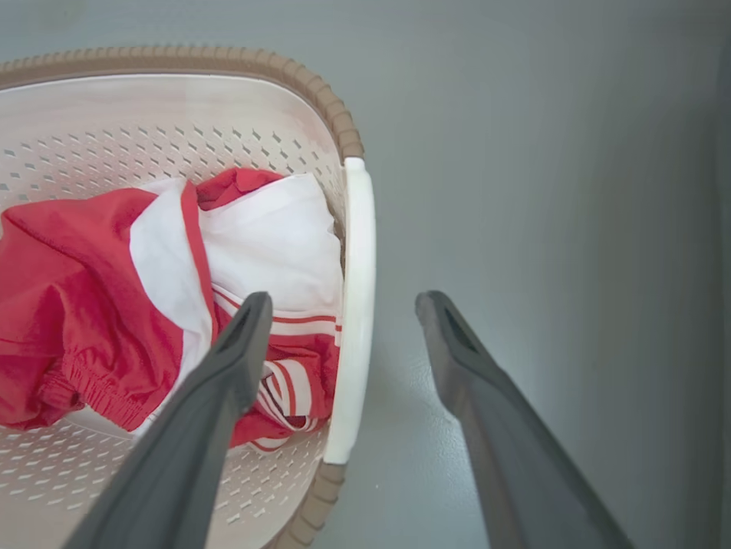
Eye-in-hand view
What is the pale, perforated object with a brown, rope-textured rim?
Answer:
A laundry-style basket
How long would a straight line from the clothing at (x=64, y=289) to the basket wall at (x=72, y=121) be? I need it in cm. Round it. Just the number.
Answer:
11
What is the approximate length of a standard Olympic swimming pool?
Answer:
A standard Olympic swimming pool is 50 metres long.
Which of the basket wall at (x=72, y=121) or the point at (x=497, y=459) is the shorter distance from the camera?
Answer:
point at (x=497, y=459)
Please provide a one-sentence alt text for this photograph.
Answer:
A robotic gripper is positioned over the edge of a light-coloured basket holding red and white fabric.
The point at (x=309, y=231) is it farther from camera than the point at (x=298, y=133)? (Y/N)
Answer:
Y
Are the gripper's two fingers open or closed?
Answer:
Open
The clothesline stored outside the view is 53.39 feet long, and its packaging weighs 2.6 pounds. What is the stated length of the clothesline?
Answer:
53.39 feet
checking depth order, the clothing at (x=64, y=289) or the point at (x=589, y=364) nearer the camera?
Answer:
clothing at (x=64, y=289)
